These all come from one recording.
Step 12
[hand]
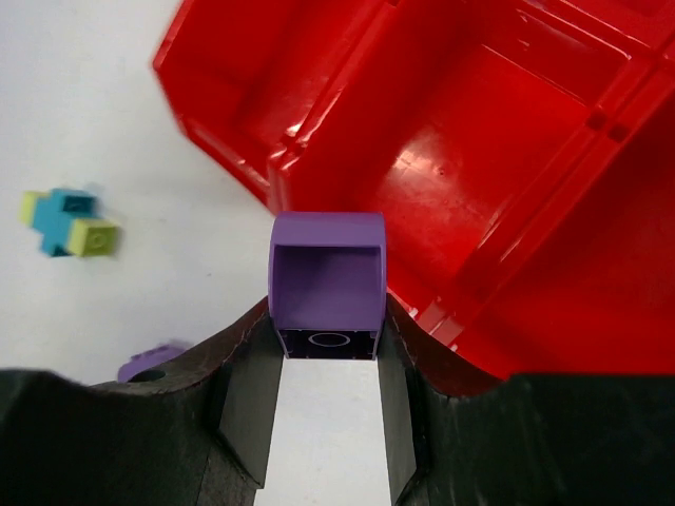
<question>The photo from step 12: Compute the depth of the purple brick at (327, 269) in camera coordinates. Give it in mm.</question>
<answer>121</answer>
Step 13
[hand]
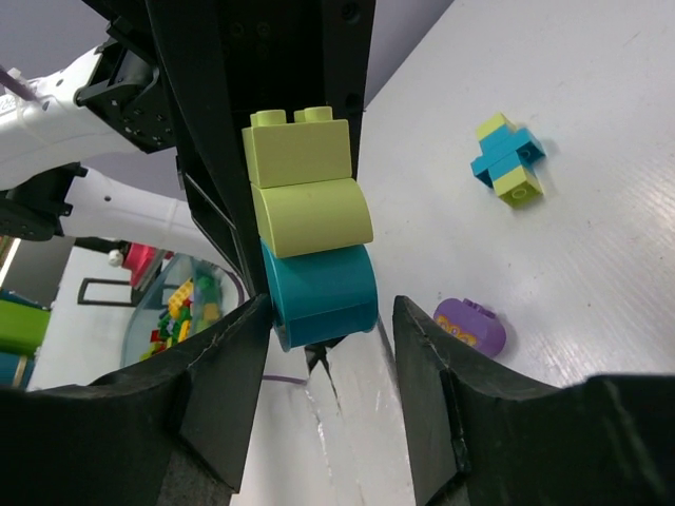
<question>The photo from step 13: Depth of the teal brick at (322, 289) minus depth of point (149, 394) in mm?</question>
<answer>71</answer>
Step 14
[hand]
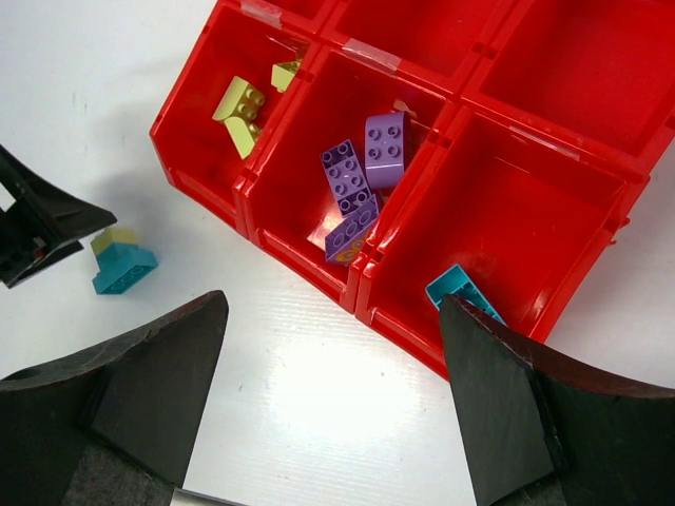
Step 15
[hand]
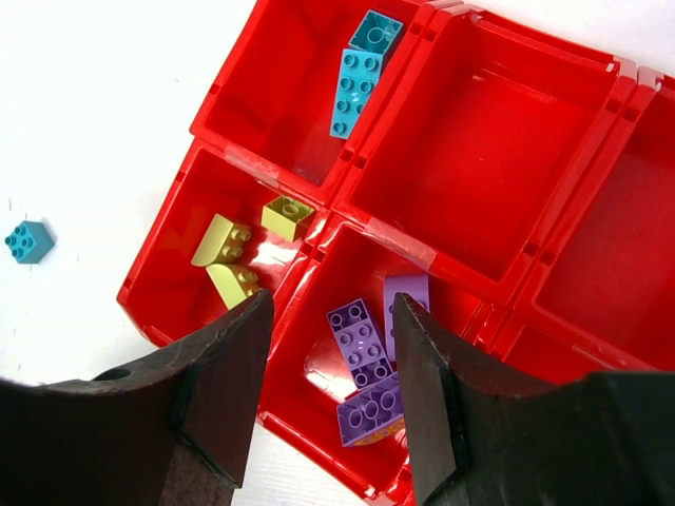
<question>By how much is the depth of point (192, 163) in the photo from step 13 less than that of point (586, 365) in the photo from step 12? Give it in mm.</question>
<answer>67</answer>
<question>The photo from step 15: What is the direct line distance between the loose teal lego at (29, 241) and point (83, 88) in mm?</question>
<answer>168</answer>
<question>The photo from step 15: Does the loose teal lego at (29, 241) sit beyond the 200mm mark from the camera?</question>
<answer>yes</answer>
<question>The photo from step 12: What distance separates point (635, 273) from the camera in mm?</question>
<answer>233</answer>
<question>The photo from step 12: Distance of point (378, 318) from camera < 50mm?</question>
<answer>no</answer>
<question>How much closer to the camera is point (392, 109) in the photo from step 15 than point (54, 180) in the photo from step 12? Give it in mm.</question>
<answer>175</answer>
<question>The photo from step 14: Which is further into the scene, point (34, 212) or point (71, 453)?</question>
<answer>point (34, 212)</answer>
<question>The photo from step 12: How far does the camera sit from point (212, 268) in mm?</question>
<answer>353</answer>
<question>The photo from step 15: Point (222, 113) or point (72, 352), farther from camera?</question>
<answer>point (72, 352)</answer>
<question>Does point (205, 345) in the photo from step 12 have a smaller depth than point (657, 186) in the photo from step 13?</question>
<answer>yes</answer>
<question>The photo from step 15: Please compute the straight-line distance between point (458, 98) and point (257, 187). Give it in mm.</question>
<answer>179</answer>
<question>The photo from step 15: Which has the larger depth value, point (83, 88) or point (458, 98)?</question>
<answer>point (83, 88)</answer>
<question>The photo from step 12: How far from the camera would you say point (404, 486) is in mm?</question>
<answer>76</answer>
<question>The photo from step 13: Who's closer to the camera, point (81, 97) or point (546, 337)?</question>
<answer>point (81, 97)</answer>
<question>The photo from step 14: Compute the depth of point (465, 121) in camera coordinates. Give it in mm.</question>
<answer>270</answer>
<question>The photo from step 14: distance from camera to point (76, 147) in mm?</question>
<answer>525</answer>
